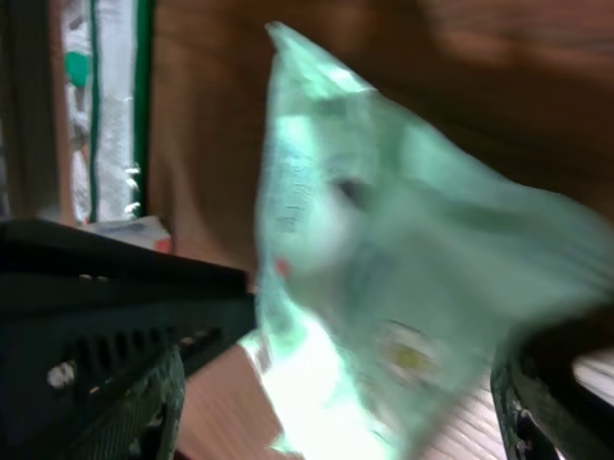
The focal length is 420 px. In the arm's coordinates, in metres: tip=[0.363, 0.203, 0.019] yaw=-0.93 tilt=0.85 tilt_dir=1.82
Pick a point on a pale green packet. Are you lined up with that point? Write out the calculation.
Pale green packet: pixel (430, 257)
Where the gripper would land if lowered vertically: (382, 356)
Gap right in the image: about 0.012 m
Gap up in the image: about 0.027 m
Image right, in the arm's axes = (cos(yaw), sin(yaw)) = (cos(-0.93), sin(-0.93)) = (0.598, -0.802)
Image up, in the arm's axes = (-sin(yaw), cos(yaw)) = (0.802, 0.598)
Move = gap right * image right + gap up * image up = 0.012 * (0.598, -0.802) + 0.027 * (0.802, 0.598) = (0.029, 0.007) m
Goal = tip + move = (0.363, 0.203) + (0.029, 0.007) = (0.392, 0.210) m
Distance to move = sqrt(0.029^2 + 0.007^2) = 0.030 m
Lined up (within 0.02 m)? 0.030 >= 0.02, so no
